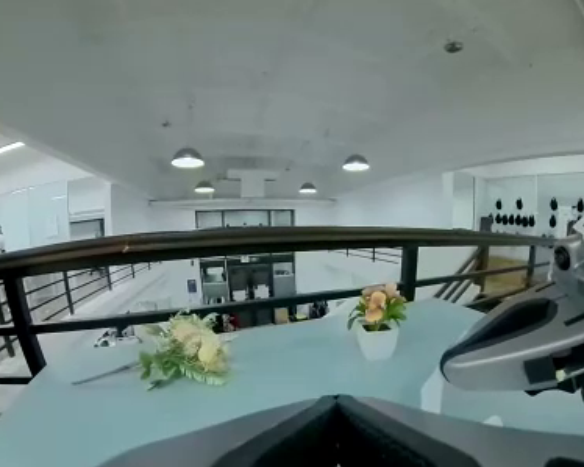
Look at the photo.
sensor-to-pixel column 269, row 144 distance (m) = 5.5
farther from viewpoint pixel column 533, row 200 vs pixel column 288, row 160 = pixel column 288, row 160
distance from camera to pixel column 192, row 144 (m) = 5.1
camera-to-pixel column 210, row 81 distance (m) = 3.4
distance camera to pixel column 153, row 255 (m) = 0.6
